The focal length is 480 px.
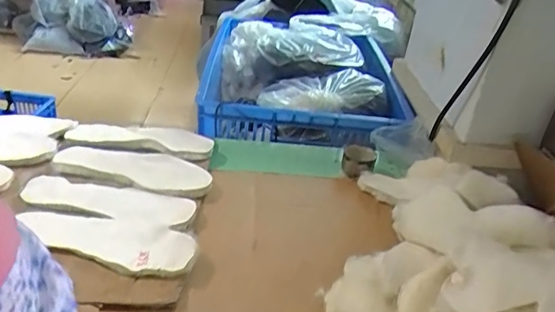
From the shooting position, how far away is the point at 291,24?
4.807ft

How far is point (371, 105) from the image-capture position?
1.097m

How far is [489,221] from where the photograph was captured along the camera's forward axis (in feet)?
2.194

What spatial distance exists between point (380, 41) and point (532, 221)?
897mm

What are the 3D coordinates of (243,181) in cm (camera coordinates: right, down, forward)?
(-5.9, 4.5, 85.4)

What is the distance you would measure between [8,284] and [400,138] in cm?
81.1

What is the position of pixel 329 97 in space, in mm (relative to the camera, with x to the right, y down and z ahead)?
(117, -131, 1074)

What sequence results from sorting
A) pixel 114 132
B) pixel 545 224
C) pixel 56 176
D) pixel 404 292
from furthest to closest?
pixel 114 132 > pixel 56 176 > pixel 545 224 > pixel 404 292

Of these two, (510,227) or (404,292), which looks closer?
(404,292)

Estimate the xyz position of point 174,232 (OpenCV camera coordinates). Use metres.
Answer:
(-0.146, 0.108, 0.684)

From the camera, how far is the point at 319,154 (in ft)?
3.284

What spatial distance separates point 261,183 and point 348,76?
0.506 m

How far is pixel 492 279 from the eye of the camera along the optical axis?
54.0 centimetres

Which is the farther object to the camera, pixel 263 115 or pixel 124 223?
pixel 263 115

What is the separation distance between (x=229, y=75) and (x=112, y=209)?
0.683 m

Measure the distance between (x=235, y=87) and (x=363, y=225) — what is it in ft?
2.305

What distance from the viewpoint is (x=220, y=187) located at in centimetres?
84.7

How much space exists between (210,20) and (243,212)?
1.274 metres

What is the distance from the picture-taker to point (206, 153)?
890mm

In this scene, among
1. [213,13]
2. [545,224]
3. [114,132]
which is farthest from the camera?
[213,13]

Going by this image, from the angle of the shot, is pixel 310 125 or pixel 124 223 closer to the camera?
pixel 124 223

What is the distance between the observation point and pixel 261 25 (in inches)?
54.95

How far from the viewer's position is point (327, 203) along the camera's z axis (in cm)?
84.1
